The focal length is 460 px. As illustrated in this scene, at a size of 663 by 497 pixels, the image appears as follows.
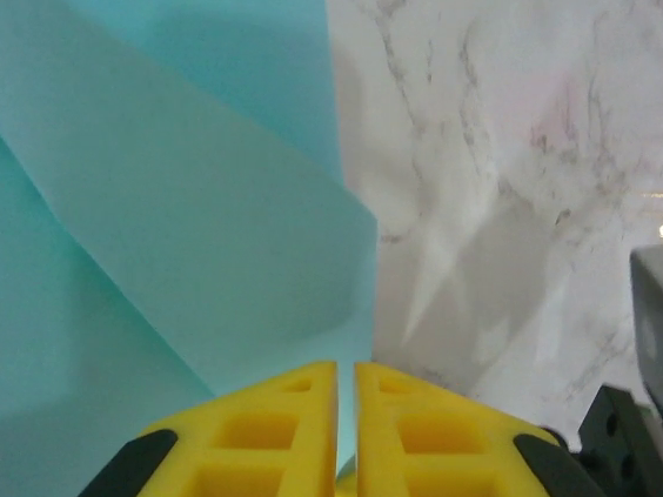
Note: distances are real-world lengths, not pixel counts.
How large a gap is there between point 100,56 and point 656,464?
16.2 centimetres

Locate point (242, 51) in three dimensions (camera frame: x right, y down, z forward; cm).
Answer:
(-1.8, -4.1, 9.5)

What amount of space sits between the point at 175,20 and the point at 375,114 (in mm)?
56

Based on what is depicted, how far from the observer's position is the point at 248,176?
10.2 cm

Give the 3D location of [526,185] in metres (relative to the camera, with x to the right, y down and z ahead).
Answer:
(0.079, -0.026, 0.183)

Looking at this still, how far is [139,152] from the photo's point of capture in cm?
8.6

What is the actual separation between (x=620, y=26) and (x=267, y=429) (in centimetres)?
24.9

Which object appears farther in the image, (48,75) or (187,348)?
(187,348)

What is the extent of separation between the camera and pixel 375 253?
5.18 inches

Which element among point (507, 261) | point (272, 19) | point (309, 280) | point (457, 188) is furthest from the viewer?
point (507, 261)

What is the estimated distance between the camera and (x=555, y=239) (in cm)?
21.1

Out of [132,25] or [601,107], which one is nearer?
[132,25]

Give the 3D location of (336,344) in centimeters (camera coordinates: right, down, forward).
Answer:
(0.2, 2.7, 12.9)

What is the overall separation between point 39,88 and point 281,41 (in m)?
0.05

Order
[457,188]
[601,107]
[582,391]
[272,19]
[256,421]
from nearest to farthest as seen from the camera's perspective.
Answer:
1. [256,421]
2. [272,19]
3. [457,188]
4. [601,107]
5. [582,391]

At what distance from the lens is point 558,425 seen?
0.26 metres

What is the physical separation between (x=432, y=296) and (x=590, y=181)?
0.13 metres

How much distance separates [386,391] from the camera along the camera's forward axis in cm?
7.7

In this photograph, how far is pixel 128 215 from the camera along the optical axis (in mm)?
87

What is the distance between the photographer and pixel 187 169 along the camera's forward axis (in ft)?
0.30

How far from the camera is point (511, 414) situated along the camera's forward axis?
21.4cm

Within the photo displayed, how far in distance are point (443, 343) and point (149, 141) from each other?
0.397 ft

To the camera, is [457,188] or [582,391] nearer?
[457,188]
